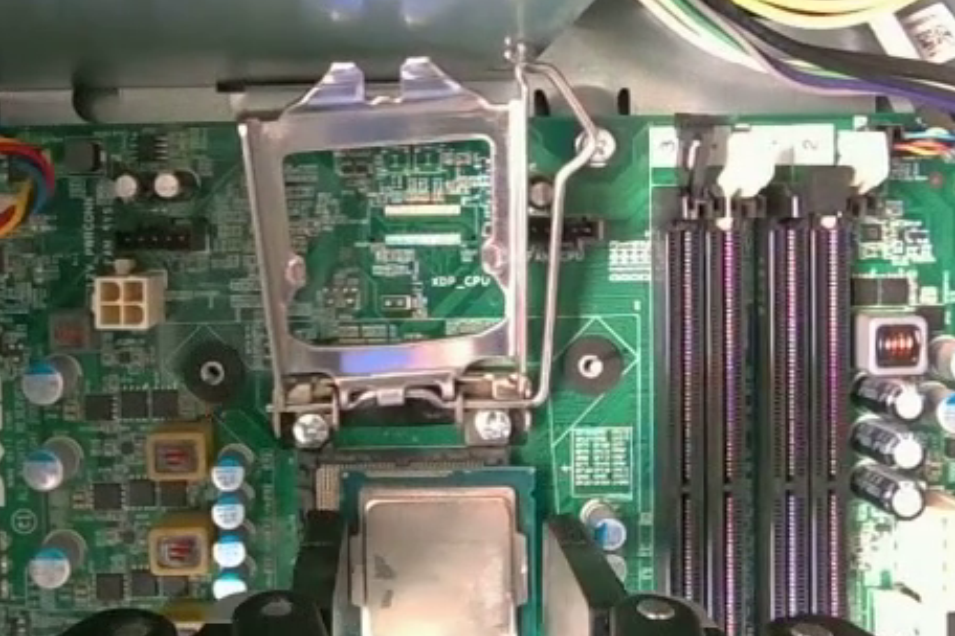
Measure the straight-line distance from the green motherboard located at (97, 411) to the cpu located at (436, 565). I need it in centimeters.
7.2 centimeters
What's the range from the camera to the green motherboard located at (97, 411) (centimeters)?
16.2 centimeters
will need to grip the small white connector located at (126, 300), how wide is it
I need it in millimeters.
13 millimeters
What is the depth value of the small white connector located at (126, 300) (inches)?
5.9 inches
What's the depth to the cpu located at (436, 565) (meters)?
0.157 meters
